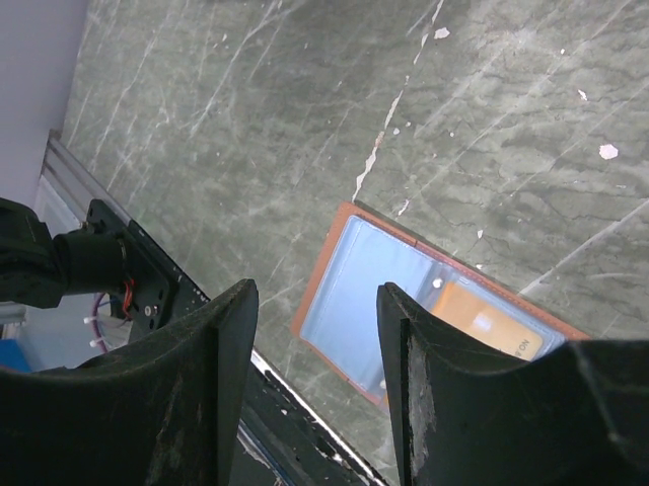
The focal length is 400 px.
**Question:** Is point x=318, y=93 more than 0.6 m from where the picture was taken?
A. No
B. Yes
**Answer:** A

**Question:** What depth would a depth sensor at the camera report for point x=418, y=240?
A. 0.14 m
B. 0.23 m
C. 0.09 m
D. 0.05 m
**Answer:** B

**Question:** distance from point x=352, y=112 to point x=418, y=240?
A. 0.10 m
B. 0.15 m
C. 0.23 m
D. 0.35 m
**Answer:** A

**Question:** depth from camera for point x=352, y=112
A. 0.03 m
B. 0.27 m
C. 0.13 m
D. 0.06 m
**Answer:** B

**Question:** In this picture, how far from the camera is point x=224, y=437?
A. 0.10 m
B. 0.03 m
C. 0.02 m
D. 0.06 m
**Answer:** A

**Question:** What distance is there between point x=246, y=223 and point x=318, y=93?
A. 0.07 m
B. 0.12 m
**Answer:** B

